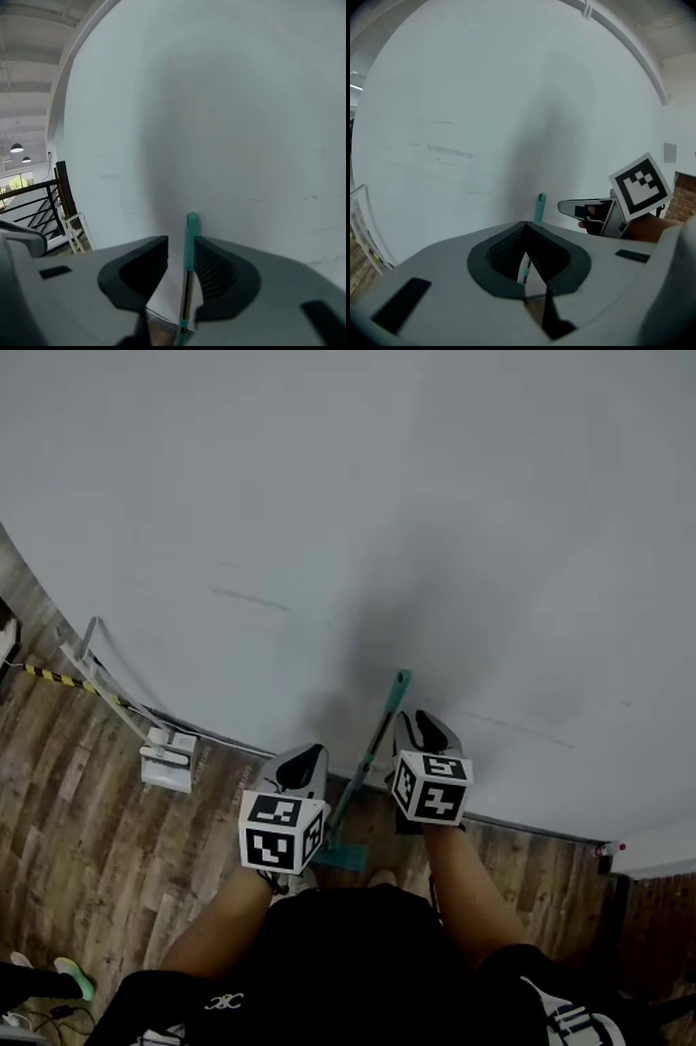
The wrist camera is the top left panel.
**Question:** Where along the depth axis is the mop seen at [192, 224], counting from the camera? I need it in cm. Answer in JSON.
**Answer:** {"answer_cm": 16.0}

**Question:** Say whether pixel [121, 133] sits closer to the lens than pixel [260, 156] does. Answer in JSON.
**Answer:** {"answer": false}

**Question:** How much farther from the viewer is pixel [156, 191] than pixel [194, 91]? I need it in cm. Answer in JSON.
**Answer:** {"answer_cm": 6.7}

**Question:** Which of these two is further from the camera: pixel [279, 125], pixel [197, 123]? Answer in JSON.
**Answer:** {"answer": "pixel [197, 123]"}

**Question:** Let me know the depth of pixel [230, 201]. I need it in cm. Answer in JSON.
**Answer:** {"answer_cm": 13.9}

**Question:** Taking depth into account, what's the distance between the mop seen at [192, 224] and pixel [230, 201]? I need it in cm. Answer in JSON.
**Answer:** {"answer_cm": 6.6}

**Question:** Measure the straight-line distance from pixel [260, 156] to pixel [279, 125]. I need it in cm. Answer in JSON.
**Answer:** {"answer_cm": 4.5}

